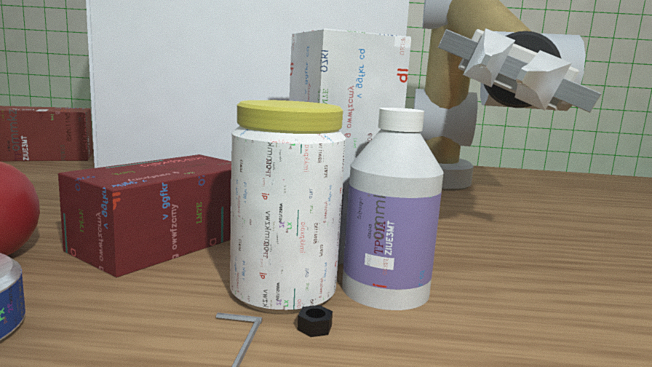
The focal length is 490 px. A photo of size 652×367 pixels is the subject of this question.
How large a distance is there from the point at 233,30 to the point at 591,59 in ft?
2.916

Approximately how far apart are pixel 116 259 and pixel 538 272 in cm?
33.3

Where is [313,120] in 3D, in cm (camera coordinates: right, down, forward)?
(-0.7, -3.7, 28.5)

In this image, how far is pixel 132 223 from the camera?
352mm

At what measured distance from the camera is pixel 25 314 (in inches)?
11.24

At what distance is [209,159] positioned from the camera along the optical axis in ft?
1.523

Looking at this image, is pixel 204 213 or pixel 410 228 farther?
pixel 204 213

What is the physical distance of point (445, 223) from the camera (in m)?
0.525

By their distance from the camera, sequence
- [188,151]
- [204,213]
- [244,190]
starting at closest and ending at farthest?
[244,190]
[204,213]
[188,151]

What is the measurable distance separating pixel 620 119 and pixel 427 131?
0.655 metres

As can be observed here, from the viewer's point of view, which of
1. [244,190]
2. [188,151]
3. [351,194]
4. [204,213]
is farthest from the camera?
[188,151]

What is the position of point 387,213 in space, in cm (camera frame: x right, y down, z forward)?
(3.9, 1.9, 31.1)

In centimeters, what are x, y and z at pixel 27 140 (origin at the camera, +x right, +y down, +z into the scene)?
(-43.5, -6.3, 70.6)

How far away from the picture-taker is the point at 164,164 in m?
0.426

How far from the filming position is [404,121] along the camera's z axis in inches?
12.36

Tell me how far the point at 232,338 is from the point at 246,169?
0.326ft

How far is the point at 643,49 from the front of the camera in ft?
3.427

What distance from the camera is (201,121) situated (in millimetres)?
492

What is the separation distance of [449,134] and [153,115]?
15.57 inches

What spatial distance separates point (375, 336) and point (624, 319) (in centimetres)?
18.0

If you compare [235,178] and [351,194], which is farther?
[351,194]

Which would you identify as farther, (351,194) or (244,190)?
(351,194)

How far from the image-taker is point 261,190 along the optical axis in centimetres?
29.0
